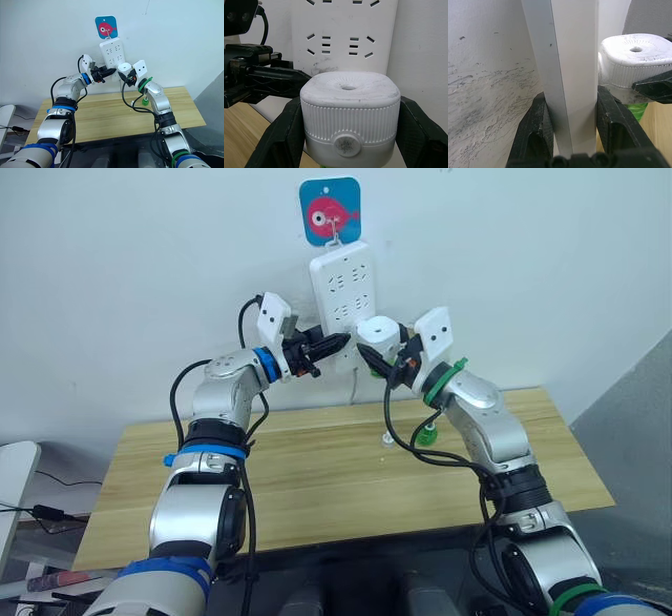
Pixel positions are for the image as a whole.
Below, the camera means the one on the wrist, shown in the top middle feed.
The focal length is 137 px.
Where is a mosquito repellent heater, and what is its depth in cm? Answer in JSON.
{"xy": [349, 104], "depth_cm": 6.1}
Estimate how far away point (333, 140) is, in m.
0.066
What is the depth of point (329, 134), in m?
0.066
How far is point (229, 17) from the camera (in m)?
0.108
